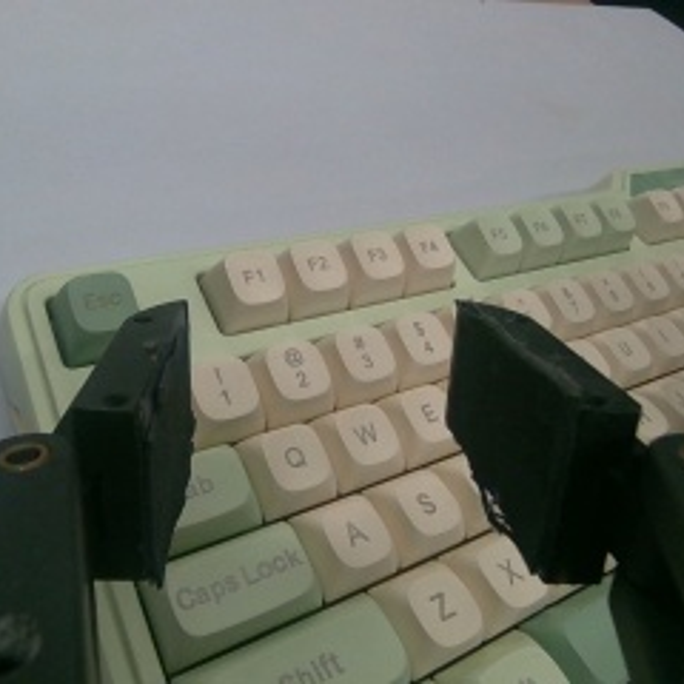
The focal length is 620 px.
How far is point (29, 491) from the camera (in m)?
0.063
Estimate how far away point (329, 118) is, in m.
0.285
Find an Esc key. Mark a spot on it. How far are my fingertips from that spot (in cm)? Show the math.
Where the fingertips would meet: pixel (314, 353), depth ~ 11.2 cm
Esc key: pixel (92, 309), depth ~ 13.4 cm
Forward = object depth - fingertip depth = 13.4 - 11.2 = 2.2 cm
Right of the fingertips ~ -4.6 cm
Down from the fingertips ~ -0.9 cm
Straight-line distance = sqrt(forward**2 + right**2 + down**2) = sqrt(2.2**2 + (-4.6)**2 + (-0.9)**2) = 5.2 cm
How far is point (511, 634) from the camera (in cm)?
12.3
